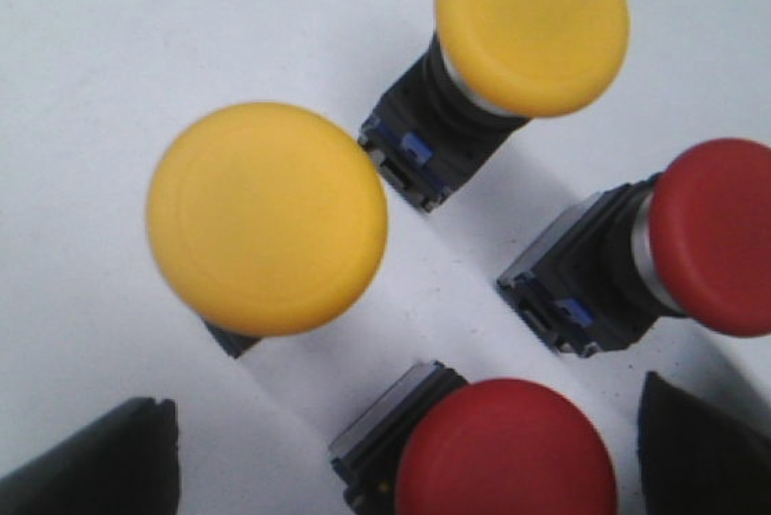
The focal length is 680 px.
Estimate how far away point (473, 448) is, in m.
0.11
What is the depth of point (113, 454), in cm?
9.2
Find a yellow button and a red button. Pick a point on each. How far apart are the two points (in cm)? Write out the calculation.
Yellow button: pixel (266, 218), depth ≈ 10.7 cm
Red button: pixel (506, 486), depth ≈ 11.1 cm
Offset across the image ≈ 5.8 cm
Depth offset = 11.1 - 10.7 = 0.4 cm
Distance = sqrt(offset across the image^2 + depth offset^2) = sqrt(5.8^2 + 0.4^2) = 5.8 cm
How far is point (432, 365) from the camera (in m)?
0.17
